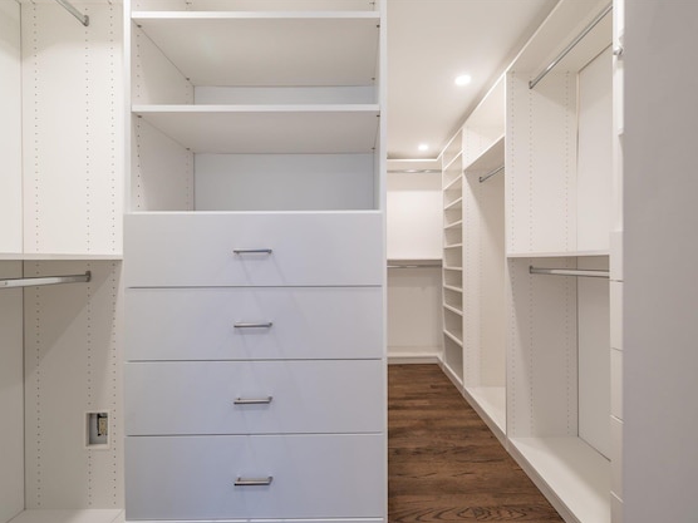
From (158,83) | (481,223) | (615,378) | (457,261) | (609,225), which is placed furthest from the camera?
(457,261)

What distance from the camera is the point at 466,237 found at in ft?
8.96

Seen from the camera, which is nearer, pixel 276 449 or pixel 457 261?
pixel 276 449

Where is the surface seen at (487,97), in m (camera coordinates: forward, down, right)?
(2.22, -1.02, 0.87)

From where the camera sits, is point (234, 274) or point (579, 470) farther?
point (579, 470)

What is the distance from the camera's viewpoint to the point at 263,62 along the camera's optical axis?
4.56ft

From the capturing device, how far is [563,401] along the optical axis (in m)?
1.88

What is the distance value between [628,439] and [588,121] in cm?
198

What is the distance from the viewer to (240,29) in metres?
1.21

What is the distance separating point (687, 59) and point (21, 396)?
1.99m

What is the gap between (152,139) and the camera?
1311 mm

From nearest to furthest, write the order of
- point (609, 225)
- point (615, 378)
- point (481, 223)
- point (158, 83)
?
point (615, 378), point (158, 83), point (609, 225), point (481, 223)

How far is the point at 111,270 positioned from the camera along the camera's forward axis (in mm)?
1429

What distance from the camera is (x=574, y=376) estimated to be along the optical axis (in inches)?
73.4

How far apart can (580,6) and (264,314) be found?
66.8 inches

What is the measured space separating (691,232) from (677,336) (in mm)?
75

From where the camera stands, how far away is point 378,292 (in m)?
1.15

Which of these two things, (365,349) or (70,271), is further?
(70,271)

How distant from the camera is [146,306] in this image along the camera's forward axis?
1.15 m

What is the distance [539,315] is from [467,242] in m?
0.95

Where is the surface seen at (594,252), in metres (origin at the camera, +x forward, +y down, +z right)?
(1.23, -0.03, 0.86)

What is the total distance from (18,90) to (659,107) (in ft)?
6.30

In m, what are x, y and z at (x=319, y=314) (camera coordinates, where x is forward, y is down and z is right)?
(1.16, 0.17, -0.09)
